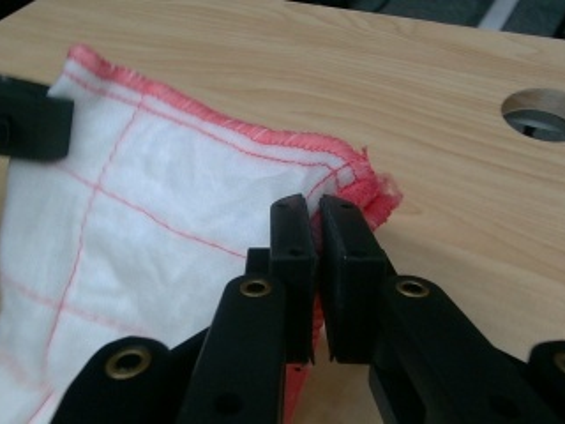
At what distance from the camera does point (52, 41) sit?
0.385 meters

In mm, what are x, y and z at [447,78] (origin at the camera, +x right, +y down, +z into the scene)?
(114, -92, 266)

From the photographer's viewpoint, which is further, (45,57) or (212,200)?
(45,57)

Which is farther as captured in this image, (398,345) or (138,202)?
(138,202)

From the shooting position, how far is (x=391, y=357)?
69 millimetres

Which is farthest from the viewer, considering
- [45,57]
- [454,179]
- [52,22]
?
[52,22]

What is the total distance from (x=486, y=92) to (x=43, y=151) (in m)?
0.255

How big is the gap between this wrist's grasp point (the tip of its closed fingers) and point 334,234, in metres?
0.033

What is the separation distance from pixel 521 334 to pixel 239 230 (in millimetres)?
133

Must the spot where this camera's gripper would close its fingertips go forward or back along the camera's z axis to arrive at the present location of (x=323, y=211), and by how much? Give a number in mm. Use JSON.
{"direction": "back", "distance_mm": 20}

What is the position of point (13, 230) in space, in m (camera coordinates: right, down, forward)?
(-0.109, 0.007, 0.151)

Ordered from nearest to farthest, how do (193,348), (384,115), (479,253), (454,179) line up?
1. (193,348)
2. (479,253)
3. (454,179)
4. (384,115)

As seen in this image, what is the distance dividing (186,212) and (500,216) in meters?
0.161

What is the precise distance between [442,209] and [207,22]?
28.7 cm

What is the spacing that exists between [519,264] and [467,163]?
65mm

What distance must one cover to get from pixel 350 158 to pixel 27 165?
119 mm

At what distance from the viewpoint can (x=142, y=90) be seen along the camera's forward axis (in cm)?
13.4

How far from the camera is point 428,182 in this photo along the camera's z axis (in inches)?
8.44

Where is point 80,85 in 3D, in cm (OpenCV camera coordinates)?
(-6.9, -4.3, 12.9)

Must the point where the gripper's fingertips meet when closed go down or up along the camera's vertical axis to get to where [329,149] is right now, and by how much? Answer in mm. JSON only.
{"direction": "up", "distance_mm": 24}

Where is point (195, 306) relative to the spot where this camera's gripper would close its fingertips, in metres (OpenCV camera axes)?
(-0.029, 0.019, -0.011)

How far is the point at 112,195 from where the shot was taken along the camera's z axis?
125 millimetres

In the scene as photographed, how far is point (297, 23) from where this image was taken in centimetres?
33.9

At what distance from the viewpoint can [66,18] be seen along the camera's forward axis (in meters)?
0.416

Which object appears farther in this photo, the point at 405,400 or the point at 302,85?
the point at 302,85

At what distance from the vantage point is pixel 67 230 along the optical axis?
131 millimetres

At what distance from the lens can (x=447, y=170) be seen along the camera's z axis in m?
0.218
